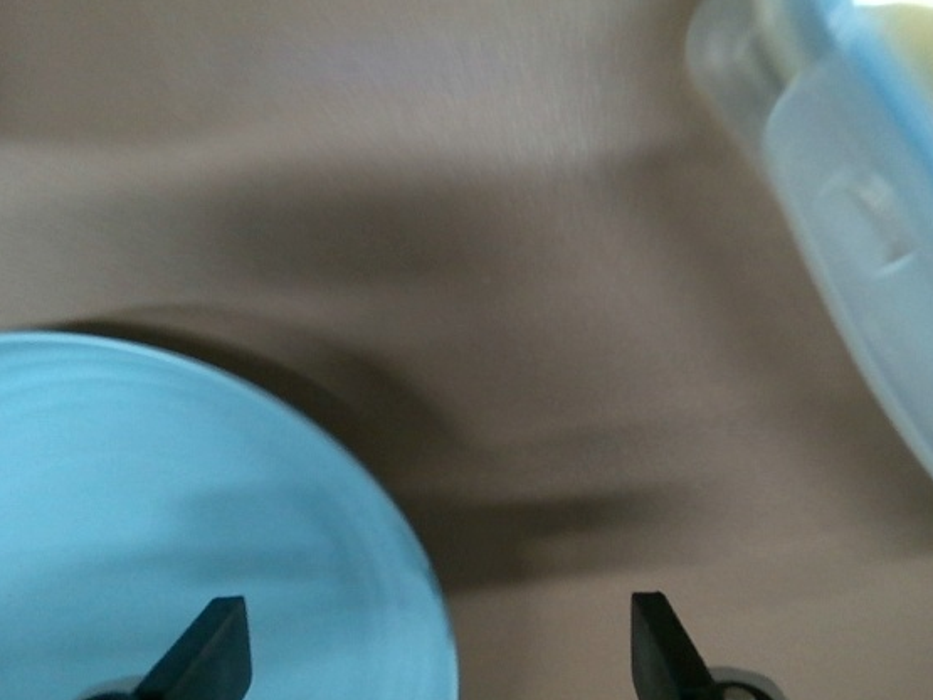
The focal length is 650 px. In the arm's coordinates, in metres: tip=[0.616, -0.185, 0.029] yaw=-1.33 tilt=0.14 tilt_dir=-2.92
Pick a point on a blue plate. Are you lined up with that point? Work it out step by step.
Blue plate: at (128, 485)
Spot straight below the gripper: (448, 530)
Offset right in the image ≈ -0.093 m
Offset up in the image ≈ 0.018 m
Image right, in the arm's axes = (cos(yaw), sin(yaw)) = (cos(-1.33), sin(-1.33)) = (0.238, -0.971)
Image up, in the arm's axes = (-sin(yaw), cos(yaw)) = (0.971, 0.238)
Move = offset right × image right + offset up × image up = -0.093 × (0.238, -0.971) + 0.018 × (0.971, 0.238) = (-0.005, 0.095) m
Target = tip + move = (0.616, -0.185) + (-0.005, 0.095) = (0.611, -0.090) m
Distance to move = √((-0.005)² + 0.095²) = 0.095 m
Lined up (within 0.02 m)? 0.095 ≥ 0.02, so no
